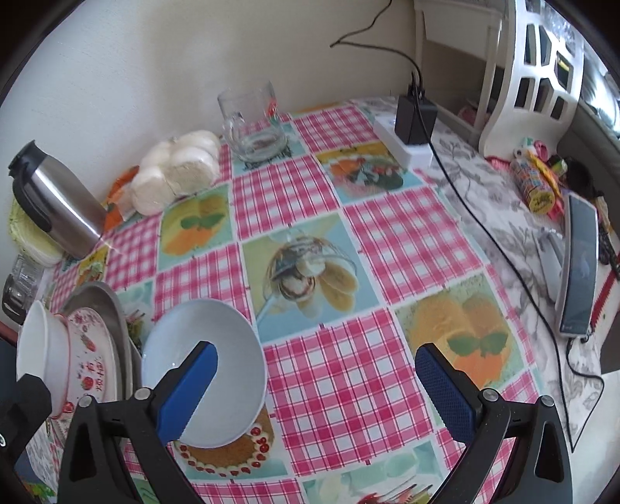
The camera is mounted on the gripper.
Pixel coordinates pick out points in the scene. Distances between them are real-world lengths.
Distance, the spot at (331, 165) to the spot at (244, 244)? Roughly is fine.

157 millimetres

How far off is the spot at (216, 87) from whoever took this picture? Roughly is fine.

341 millimetres

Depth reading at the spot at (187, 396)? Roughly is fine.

76 millimetres

